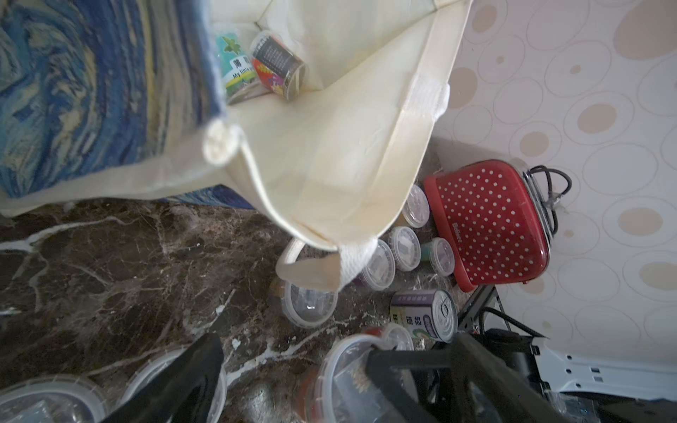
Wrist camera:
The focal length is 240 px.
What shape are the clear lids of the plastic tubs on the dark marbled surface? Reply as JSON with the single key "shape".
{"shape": "round"}

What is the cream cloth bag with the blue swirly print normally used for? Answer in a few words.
Carrying shopping or belongings

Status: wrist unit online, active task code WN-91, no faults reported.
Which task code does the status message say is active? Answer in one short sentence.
The active task code is WN-91.

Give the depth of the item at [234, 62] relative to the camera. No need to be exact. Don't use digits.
Twenty-eight centimetres.

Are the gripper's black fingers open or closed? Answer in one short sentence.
The gripper is open.

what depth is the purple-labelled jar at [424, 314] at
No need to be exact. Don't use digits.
Thirty-seven centimetres.

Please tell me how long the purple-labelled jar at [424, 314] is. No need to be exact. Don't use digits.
Eleven centimetres.

